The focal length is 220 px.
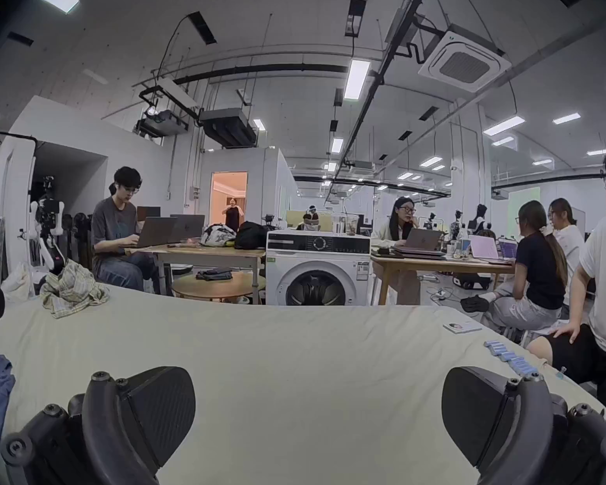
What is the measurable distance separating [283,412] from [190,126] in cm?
685.7

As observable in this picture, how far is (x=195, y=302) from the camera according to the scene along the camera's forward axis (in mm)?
834

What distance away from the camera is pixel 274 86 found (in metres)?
5.514

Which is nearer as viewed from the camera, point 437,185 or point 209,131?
point 209,131

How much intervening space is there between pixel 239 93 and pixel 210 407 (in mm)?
7428

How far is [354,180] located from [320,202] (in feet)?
4.845

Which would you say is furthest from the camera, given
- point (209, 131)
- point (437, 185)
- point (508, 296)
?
point (437, 185)

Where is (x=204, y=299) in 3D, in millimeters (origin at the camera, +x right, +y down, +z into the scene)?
(-634, 352, 1308)

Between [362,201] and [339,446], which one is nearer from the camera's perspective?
[339,446]

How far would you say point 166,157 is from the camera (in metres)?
5.239

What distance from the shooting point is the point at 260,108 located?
6.505 metres

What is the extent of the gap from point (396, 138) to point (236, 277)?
833.1 centimetres

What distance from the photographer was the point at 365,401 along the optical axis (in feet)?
1.073

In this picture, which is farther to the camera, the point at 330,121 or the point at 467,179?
the point at 330,121

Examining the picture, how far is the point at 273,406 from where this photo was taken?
0.315 meters

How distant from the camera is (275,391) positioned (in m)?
0.358

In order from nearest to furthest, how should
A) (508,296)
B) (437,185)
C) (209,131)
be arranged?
1. (508,296)
2. (209,131)
3. (437,185)

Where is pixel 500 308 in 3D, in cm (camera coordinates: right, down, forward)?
(122.2, 38.3, 96.4)

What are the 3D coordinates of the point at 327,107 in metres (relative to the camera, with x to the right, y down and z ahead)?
(0.754, -4.630, 6.695)

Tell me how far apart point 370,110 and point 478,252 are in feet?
22.636

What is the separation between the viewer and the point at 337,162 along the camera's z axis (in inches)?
313.84

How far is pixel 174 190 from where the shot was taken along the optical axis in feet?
17.646

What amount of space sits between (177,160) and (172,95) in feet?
7.101
